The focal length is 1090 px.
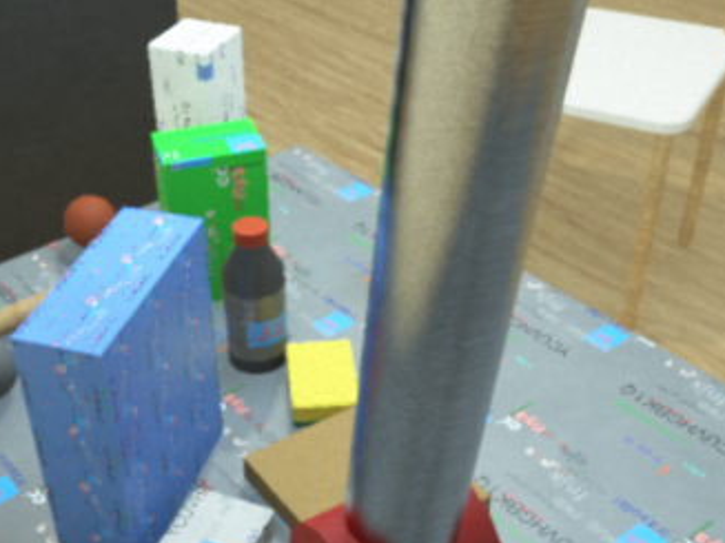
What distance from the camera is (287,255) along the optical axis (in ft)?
3.765

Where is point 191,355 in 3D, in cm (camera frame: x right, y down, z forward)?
(-13.0, 6.4, 81.7)

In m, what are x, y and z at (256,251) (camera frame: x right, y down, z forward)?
(-0.091, -0.017, 0.927)

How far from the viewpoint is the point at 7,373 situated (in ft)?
3.036

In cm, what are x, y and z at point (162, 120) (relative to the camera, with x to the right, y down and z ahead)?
(-20.8, -15.7, 113.1)

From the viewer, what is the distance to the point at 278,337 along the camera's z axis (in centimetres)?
97.2

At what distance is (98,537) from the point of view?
2.519ft

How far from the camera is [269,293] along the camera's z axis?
36.96 inches

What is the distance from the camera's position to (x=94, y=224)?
112.3 cm

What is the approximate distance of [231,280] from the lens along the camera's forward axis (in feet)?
3.062

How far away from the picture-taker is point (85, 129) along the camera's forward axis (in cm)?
146.3

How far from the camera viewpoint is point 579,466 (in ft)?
2.924
